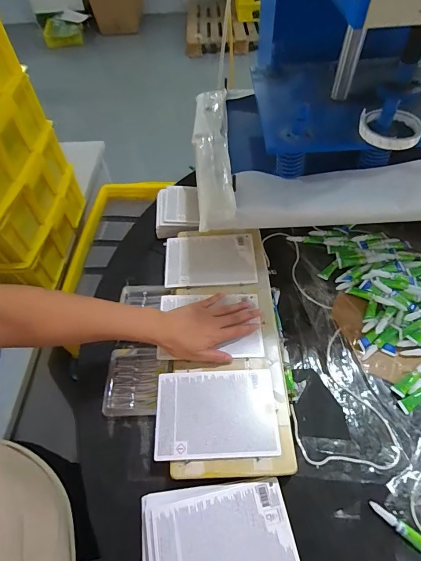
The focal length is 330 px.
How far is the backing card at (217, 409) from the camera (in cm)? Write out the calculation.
Endpoints: (155, 418), (277, 418)
Actual span ≈ 17.5 cm
Span in pixels = 277 − 155 = 122 px
Distance = focal length × actual span ÷ span in pixels = 330 × 17.5 ÷ 122 = 47.3 cm
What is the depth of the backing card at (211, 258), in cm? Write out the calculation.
Endpoints: (165, 264), (255, 260)
Actual span ≈ 17.4 cm
Span in pixels = √((255 − 165)² + (264 − 260)²) = 90 px
Distance = focal length × actual span ÷ span in pixels = 330 × 17.4 ÷ 90 = 63.8 cm
